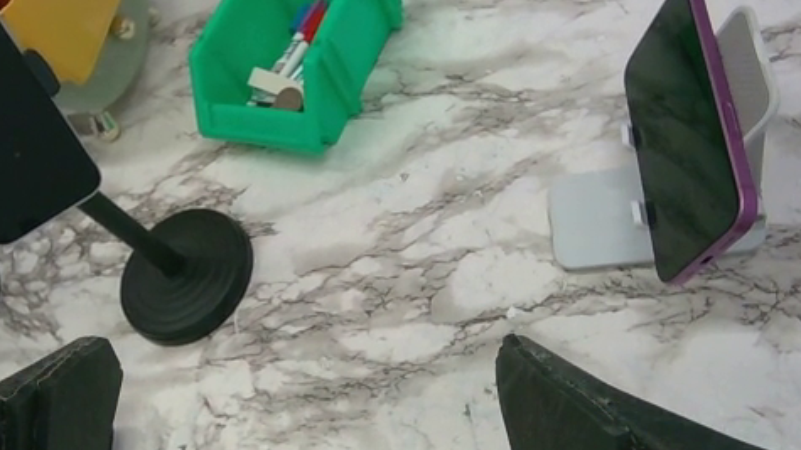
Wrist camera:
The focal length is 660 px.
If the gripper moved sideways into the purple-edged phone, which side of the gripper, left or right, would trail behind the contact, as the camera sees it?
Left
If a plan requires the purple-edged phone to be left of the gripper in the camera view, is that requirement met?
No
